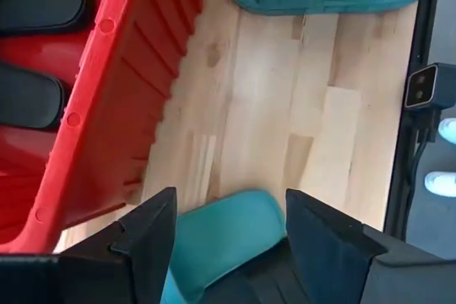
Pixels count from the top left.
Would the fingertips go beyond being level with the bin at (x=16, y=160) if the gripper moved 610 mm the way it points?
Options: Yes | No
Yes
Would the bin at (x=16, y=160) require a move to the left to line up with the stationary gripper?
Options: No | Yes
No
